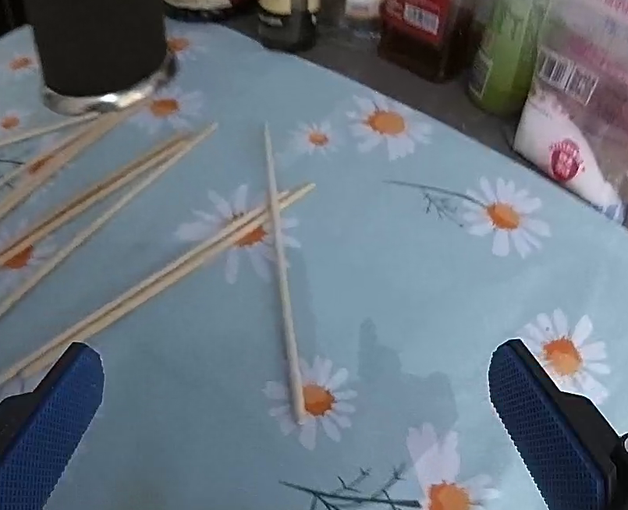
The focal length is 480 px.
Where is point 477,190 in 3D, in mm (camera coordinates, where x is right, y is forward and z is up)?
(105, 294, 40)

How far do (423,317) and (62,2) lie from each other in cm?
30.5

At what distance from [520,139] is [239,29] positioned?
0.271 metres

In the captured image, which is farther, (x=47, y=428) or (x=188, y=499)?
(x=188, y=499)

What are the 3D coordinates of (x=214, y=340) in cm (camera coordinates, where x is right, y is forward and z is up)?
(-4.6, 22.0, -4.0)

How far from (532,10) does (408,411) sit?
272 millimetres

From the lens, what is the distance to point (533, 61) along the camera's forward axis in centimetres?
30.8

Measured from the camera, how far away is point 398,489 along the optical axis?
18.2 cm

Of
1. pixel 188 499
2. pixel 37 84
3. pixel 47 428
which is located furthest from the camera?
pixel 37 84

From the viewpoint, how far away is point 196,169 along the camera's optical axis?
11.37 inches

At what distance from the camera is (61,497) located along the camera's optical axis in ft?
0.538

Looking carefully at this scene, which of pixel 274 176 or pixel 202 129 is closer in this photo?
pixel 274 176

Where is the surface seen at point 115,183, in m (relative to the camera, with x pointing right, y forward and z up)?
(-0.121, 0.274, 0.042)

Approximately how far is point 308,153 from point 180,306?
0.439ft

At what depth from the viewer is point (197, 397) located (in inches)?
7.93

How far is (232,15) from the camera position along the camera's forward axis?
419 millimetres

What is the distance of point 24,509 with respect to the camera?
6.7 centimetres

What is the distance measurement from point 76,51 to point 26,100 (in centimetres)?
7.8

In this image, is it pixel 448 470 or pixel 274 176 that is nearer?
pixel 448 470

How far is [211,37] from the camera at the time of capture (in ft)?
1.302

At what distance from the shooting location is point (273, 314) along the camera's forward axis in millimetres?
231

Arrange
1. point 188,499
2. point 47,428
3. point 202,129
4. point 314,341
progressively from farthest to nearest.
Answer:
1. point 202,129
2. point 314,341
3. point 188,499
4. point 47,428

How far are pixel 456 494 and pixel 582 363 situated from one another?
99 mm
